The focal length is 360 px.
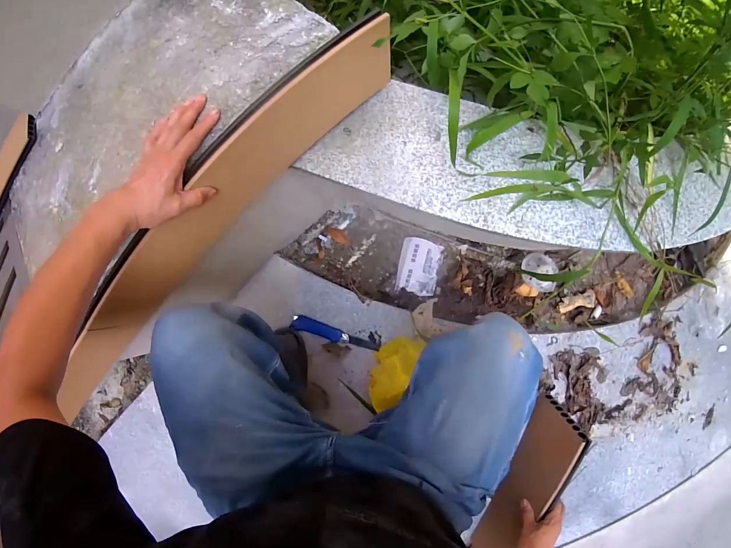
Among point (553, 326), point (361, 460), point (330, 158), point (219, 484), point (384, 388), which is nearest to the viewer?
point (219, 484)

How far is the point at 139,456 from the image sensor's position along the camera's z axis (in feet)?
3.090

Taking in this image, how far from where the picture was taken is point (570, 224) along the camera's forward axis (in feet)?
1.576

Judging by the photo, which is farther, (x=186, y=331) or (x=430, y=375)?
(x=430, y=375)

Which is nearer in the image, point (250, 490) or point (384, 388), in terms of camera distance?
point (250, 490)

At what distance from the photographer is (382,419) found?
57.1cm

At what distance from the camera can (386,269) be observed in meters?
0.884

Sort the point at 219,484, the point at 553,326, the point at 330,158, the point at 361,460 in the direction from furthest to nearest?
the point at 553,326 > the point at 330,158 > the point at 361,460 > the point at 219,484

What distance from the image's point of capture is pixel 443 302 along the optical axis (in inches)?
32.86

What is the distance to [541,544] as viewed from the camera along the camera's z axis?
42.4cm

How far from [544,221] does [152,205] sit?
524mm

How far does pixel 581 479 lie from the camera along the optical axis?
73.8 cm

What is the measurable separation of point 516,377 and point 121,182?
0.647m

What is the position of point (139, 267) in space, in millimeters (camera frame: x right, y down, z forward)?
(-313, -15, 430)

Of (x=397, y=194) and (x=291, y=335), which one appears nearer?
(x=397, y=194)

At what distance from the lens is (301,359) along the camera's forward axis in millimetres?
811

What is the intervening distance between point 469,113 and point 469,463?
20.83 inches

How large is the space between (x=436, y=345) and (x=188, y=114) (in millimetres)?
503

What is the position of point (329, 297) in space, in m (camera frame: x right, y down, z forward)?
(-0.085, 0.056, 0.843)

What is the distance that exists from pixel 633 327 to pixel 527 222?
0.567 meters

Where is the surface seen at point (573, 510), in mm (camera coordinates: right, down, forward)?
(607, 662, 735)

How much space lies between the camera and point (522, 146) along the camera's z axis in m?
0.497

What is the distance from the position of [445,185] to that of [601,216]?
0.848 ft
